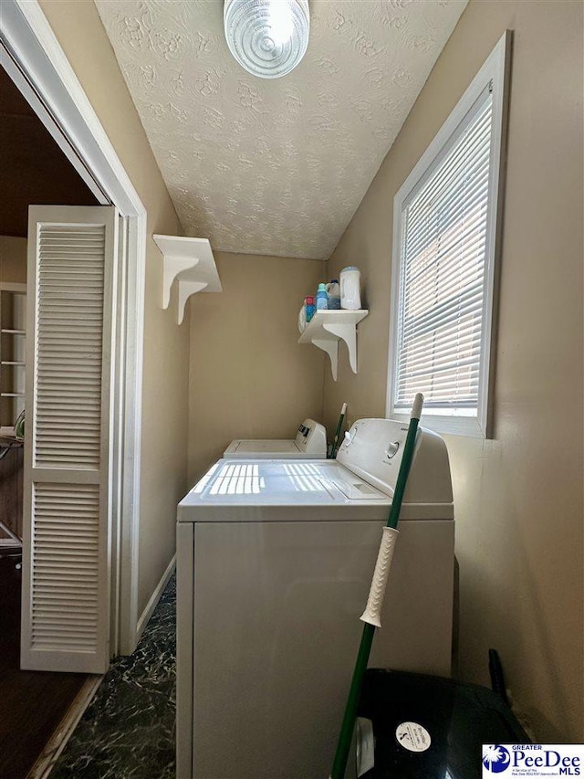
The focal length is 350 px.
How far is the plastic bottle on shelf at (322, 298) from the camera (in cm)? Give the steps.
Endpoints: (322, 282), (321, 310)
Physical size ≈ 15.5 cm
Size in the image = √((322 - 321)² + (310 - 282)²) = 28 px
Distance = focal length · physical size / size in the image = 350 · 15.5 / 28 = 193.8 cm
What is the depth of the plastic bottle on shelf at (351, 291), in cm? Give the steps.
Endpoints: (349, 266), (351, 310)
Physical size ≈ 23.7 cm
Size in the image = √((351 - 349)² + (310 - 266)²) = 44 px
Distance = focal length · physical size / size in the image = 350 · 23.7 / 44 = 188.5 cm
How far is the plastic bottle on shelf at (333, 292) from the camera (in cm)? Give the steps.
Endpoints: (332, 279), (334, 309)
Physical size ≈ 18.0 cm
Size in the image = √((334 - 332)² + (309 - 279)²) = 30 px
Distance = focal length · physical size / size in the image = 350 · 18.0 / 30 = 210.0 cm
